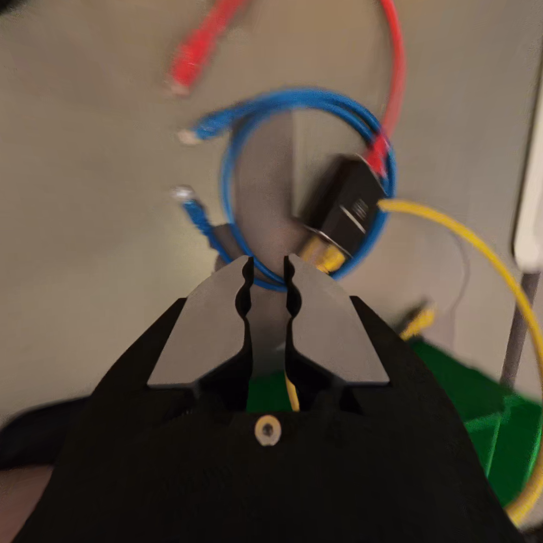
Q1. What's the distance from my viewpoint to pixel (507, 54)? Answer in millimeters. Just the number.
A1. 190

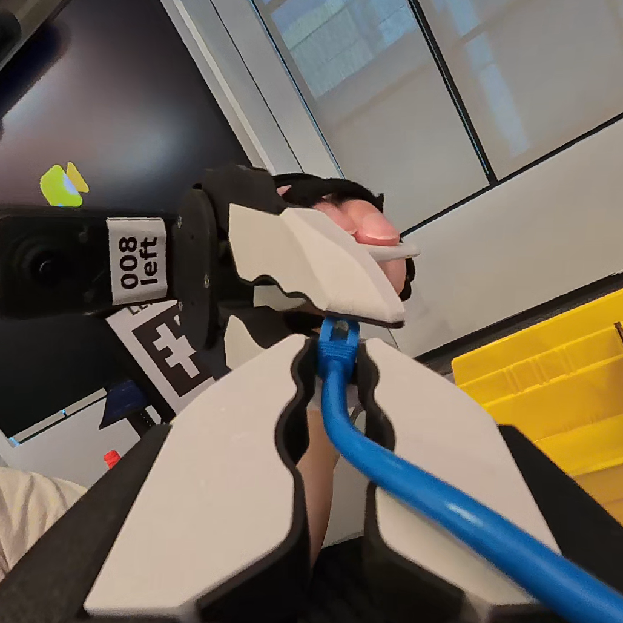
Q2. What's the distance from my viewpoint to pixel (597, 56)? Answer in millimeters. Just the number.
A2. 2407

